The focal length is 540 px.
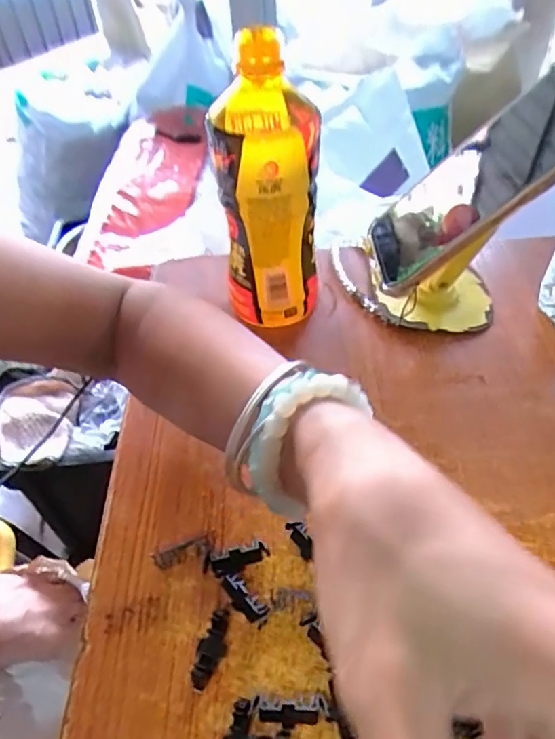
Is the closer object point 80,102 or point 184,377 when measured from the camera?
point 184,377

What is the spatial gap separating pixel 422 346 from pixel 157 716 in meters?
0.283

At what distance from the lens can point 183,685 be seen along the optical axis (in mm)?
258

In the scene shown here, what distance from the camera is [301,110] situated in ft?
1.122

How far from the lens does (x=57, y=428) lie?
2.395ft

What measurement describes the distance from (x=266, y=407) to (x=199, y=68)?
101.1 centimetres

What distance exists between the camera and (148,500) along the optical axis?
0.325 meters

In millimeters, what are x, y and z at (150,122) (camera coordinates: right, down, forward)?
(-249, -484, 1062)

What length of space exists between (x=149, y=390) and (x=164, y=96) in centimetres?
94.3

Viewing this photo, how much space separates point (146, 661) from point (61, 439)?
1.676ft

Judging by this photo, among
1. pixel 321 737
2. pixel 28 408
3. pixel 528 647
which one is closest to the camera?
pixel 528 647

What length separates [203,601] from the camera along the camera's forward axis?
284 mm

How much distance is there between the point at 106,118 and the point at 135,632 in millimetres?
1132

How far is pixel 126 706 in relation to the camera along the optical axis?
10.04 inches

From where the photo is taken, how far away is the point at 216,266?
1.577ft

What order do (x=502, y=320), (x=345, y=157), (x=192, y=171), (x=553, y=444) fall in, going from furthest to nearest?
(x=192, y=171) > (x=345, y=157) > (x=502, y=320) > (x=553, y=444)

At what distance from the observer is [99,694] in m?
0.259

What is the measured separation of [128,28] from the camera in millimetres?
1259

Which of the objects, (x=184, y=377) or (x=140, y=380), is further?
(x=140, y=380)

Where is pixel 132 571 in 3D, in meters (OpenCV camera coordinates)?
(-0.079, 0.110, 0.295)

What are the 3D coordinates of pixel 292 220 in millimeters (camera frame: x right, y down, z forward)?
(10, -99, 359)

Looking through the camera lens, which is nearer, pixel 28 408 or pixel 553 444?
pixel 553 444

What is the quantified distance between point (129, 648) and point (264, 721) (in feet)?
0.250
